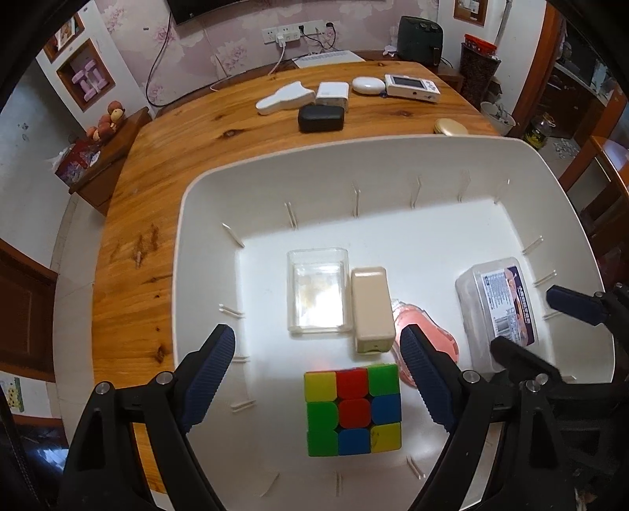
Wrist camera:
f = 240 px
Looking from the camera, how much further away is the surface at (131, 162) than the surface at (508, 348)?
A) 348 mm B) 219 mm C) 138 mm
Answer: B
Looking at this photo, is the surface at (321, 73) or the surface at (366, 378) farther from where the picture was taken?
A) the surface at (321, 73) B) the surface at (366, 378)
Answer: A
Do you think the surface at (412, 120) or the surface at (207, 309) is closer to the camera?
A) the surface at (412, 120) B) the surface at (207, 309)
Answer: B
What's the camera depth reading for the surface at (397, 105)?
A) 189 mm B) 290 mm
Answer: B
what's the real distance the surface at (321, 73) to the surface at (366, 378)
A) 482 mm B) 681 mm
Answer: A
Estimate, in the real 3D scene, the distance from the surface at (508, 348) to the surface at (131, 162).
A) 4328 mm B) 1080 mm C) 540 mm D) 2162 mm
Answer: C
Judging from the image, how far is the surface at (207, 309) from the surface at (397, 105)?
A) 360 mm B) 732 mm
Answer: A
